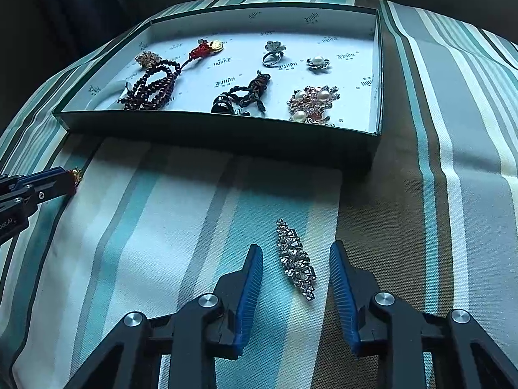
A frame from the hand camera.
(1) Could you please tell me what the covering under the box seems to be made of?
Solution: It seems to be made of woven fabric.
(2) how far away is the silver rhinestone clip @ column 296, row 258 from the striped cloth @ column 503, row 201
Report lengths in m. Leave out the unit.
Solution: 0.143
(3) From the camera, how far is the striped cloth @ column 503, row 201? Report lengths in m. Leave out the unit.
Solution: 0.132
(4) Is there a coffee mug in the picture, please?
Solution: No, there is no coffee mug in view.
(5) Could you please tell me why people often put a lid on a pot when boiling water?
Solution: A lid keeps heat in, so the water boils faster.
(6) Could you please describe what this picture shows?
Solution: A robot gripper with blue-padded fingers is poised around a sparkly silver ornament on a striped cloth, with an open box of jewelry behind it and part of another gripper at the left.
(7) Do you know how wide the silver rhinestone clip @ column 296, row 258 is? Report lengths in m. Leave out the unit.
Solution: 0.014
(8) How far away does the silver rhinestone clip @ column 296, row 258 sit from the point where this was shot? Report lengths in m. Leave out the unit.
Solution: 0.122
